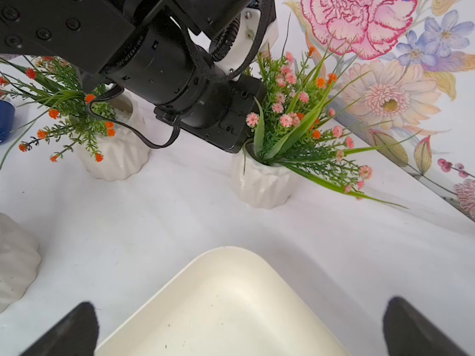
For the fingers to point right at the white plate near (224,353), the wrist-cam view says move down.
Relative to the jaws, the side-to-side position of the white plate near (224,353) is 1.3 cm left.
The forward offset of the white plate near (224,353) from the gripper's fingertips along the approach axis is 11.2 cm.
